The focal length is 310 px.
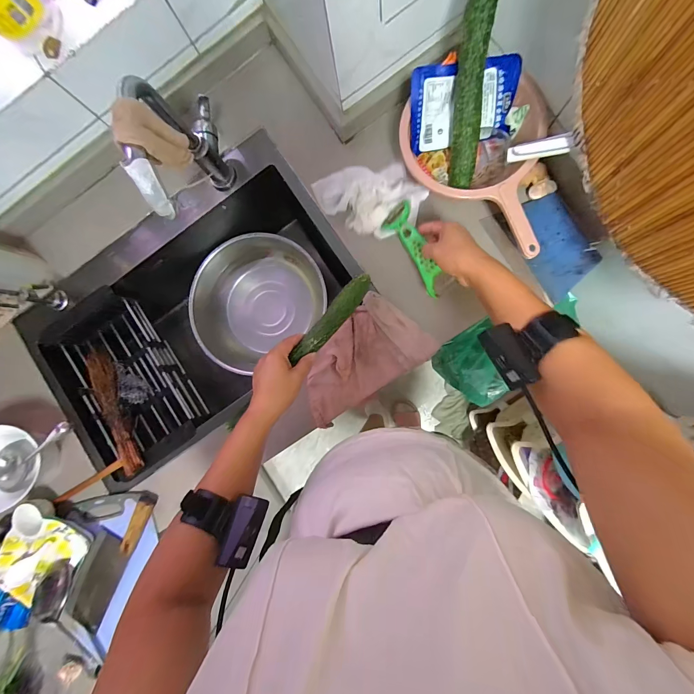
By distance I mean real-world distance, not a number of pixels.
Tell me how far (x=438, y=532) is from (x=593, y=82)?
502 mm

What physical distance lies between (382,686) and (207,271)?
2.478 feet

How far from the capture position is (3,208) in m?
0.605

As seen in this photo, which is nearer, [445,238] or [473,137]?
[445,238]

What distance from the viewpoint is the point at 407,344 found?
1.846ft

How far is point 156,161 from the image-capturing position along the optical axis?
0.399 metres

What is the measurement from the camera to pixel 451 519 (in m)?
0.258

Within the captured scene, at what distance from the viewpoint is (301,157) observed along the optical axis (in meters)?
0.795

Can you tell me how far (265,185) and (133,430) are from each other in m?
0.588

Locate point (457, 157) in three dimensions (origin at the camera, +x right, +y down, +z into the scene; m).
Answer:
(0.178, -0.305, 0.503)

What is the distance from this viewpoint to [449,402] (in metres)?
1.296

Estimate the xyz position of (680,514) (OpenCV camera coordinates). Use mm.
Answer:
(219, 110, 204)

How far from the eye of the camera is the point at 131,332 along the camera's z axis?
0.723 meters

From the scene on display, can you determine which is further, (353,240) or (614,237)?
(353,240)

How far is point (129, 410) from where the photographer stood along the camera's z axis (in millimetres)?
667

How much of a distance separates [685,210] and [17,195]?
41.70 inches

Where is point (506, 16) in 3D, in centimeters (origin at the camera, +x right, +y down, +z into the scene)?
(23.4, -48.4, 45.6)

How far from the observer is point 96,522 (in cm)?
61.7

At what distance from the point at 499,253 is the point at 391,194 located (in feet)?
0.741

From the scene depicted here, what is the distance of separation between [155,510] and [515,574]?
0.648 m

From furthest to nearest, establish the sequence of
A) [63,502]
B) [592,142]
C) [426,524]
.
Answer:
[63,502] > [592,142] > [426,524]

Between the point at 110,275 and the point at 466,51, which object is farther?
the point at 110,275

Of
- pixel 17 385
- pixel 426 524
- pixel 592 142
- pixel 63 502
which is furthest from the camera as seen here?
pixel 17 385
